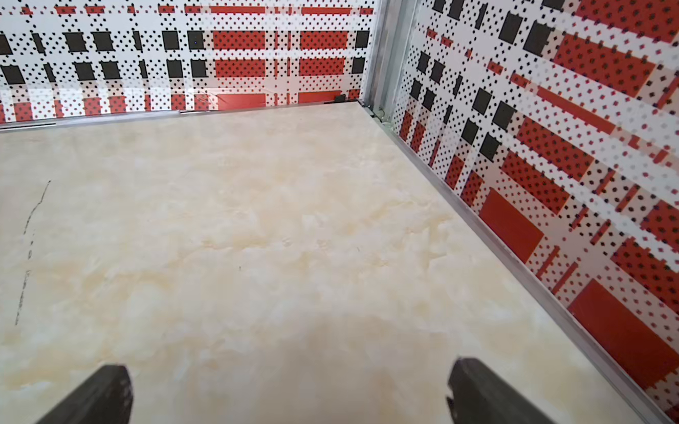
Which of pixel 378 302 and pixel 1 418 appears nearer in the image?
pixel 1 418

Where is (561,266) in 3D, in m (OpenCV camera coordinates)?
(0.187, 0.043, 0.336)

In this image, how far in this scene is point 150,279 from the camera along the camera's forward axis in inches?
9.45

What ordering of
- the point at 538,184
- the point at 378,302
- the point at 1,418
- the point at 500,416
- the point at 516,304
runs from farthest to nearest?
the point at 538,184
the point at 516,304
the point at 378,302
the point at 1,418
the point at 500,416

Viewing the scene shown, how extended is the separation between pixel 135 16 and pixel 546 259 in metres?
0.493

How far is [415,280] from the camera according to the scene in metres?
0.286

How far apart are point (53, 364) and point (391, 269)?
0.238 m

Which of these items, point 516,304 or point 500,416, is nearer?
point 500,416

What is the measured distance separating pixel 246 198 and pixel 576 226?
282 millimetres

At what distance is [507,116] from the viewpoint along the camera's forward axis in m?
0.356

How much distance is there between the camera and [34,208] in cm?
26.7

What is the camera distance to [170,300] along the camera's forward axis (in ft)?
0.759

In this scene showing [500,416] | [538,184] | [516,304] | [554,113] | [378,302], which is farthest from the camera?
[538,184]

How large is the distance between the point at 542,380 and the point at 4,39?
0.579 metres

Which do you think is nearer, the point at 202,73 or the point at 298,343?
the point at 298,343

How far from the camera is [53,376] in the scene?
0.596ft

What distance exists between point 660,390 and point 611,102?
7.51 inches

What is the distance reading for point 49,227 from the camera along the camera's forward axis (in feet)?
0.839

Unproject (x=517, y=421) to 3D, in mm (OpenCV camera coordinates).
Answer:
(37, 42, 84)

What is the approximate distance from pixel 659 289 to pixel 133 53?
536 mm

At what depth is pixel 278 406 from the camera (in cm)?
19.8

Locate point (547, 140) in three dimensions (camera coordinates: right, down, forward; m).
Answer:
(0.175, -0.058, 0.327)

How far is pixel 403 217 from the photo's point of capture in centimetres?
34.1
